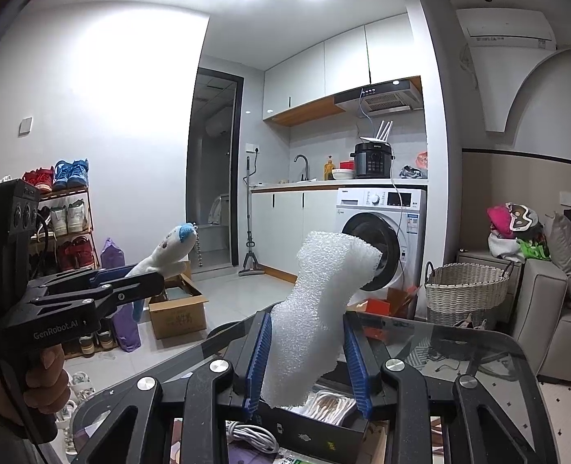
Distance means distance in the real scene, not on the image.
Input: Compute the norm of the vector from pixel x=162, y=91 to pixel x=421, y=262. Tell me briefly.
Output: roughly 77.7 inches
Input: Depth of the black box from the viewer? Tell me briefly.
Output: I'd estimate 7.7 inches.
Input: In three-dimensional space, how far apart are the wicker basket near x=467, y=289 and pixel x=123, y=370? Tell me briefly.
Output: Estimated: 63.2 inches.
Input: From the camera's point of view, is pixel x=359, y=363 or pixel x=412, y=306 farther away? Tell me briefly.
Output: Pixel x=412, y=306 is more distant.
